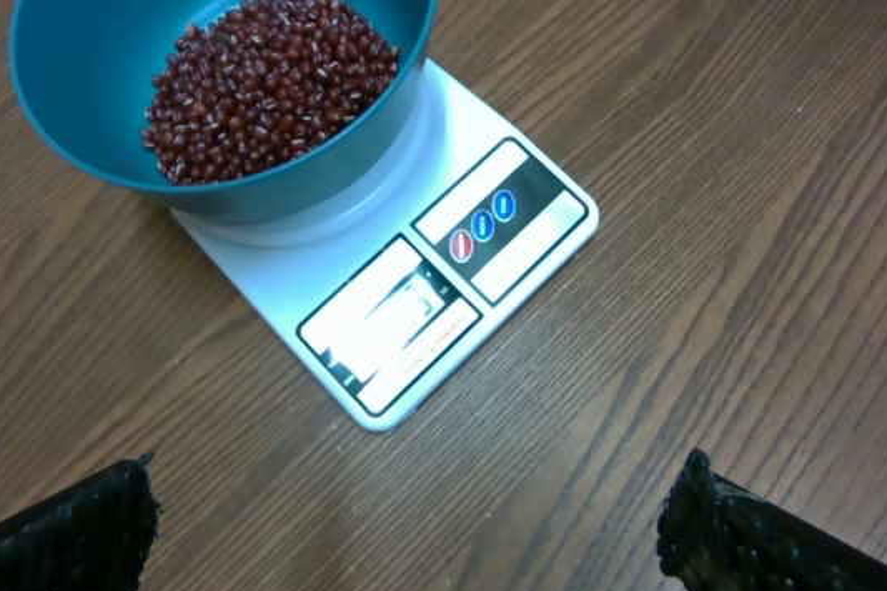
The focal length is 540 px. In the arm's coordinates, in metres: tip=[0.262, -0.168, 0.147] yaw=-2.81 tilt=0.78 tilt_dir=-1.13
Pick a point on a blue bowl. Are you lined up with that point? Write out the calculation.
Blue bowl: at (90, 44)
Where the gripper would land if lowered straight down: (451, 485)
Offset right in the image ≈ -0.154 m
Offset up in the image ≈ 0.182 m
Image right, in the arm's axes = (cos(yaw), sin(yaw)) = (cos(-2.81), sin(-2.81)) = (-0.946, -0.326)
Image up, in the arm's axes = (-sin(yaw), cos(yaw)) = (0.326, -0.946)
Move = offset right · image right + offset up · image up = -0.154 · (-0.946, -0.326) + 0.182 · (0.326, -0.946) = (0.205, -0.122) m
New position = tip + move = (0.262, -0.168) + (0.205, -0.122) = (0.467, -0.290) m
Length of the move = √(0.205² + (-0.122)²) = 0.239 m
Lined up (within 0.02 m)? 0.239 ≥ 0.02, so no
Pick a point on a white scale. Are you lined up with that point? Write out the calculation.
White scale: at (386, 277)
Where the gripper would land if lowered straight down: (451, 485)
Offset right in the image ≈ -0.029 m
Offset up in the image ≈ 0.091 m
Image right, in the arm's axes = (cos(yaw), sin(yaw)) = (cos(-2.81), sin(-2.81)) = (-0.946, -0.326)
Image up, in the arm's axes = (-sin(yaw), cos(yaw)) = (0.326, -0.946)
Move = offset right · image right + offset up · image up = -0.029 · (-0.946, -0.326) + 0.091 · (0.326, -0.946) = (0.057, -0.077) m
New position = tip + move = (0.262, -0.168) + (0.057, -0.077) = (0.319, -0.245) m
Length of the move = √(0.057² + (-0.077)²) = 0.096 m
Lined up (within 0.02 m)? 0.096 ≥ 0.02, so no
